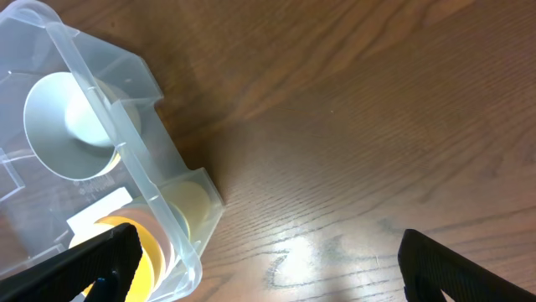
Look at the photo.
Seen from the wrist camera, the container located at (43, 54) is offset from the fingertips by 23.2 centimetres left.
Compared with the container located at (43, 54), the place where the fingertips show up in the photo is lower.
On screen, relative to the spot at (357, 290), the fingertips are higher.
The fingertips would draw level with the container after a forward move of 22.2 centimetres.
